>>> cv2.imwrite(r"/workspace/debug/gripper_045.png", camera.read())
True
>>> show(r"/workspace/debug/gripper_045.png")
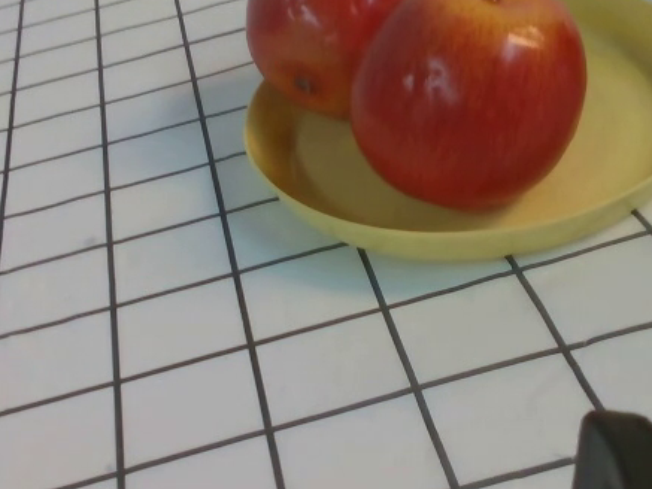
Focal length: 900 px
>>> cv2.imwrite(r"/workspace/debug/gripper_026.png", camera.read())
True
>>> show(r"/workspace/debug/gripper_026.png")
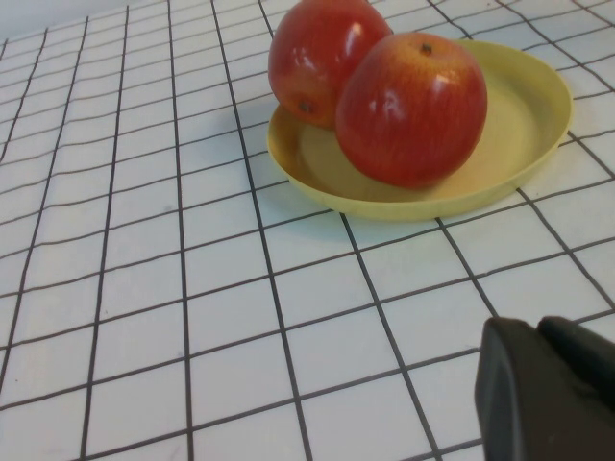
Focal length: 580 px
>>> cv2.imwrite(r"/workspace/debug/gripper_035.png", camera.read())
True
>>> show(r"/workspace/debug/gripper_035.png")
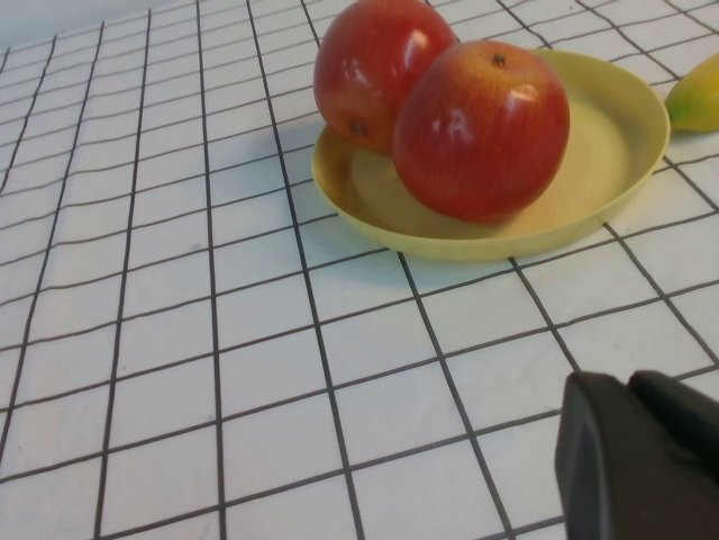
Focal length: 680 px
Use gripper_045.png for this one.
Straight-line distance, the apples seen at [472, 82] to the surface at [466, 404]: 102 mm.
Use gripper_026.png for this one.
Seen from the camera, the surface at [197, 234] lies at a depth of 349 mm.
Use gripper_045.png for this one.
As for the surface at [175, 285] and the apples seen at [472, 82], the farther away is the surface at [175, 285].
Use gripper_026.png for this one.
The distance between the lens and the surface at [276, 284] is 307 mm.
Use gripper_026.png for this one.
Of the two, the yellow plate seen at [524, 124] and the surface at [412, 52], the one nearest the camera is the surface at [412, 52].
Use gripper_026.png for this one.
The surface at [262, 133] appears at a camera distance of 417 mm.
